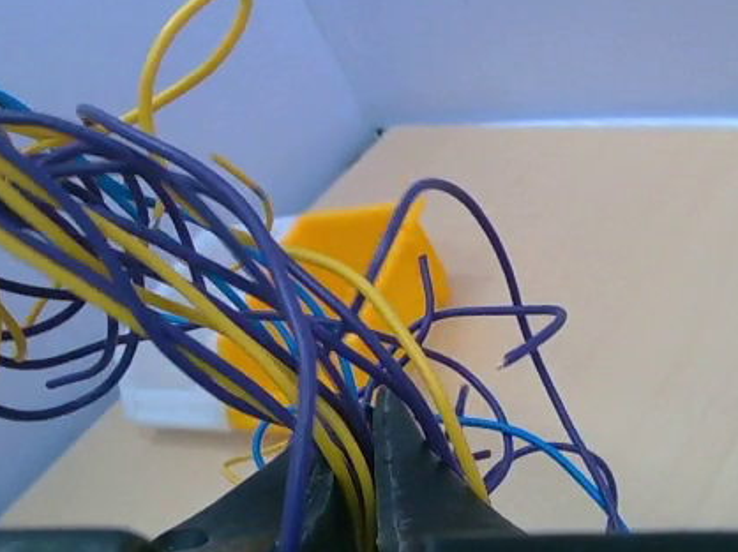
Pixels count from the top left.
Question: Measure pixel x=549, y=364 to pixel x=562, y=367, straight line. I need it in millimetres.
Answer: 9 mm

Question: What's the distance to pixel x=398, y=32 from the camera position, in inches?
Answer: 27 in

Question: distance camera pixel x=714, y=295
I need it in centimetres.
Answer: 41 cm

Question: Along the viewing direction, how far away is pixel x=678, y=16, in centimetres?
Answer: 50 cm

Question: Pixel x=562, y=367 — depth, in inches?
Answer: 17 in

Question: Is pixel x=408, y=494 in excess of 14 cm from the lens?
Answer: no

